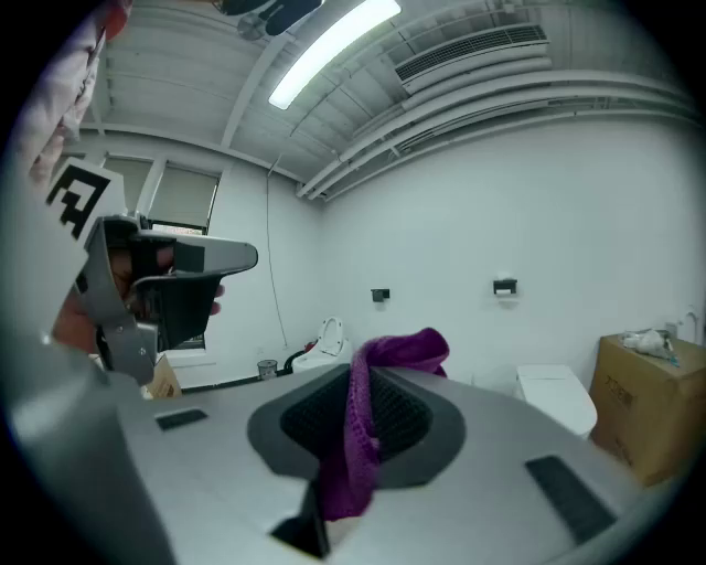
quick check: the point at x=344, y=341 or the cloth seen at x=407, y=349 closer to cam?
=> cloth seen at x=407, y=349
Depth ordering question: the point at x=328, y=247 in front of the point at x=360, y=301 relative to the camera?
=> no
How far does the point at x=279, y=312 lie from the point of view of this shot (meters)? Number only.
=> 2.00
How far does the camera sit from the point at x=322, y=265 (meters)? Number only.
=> 2.53
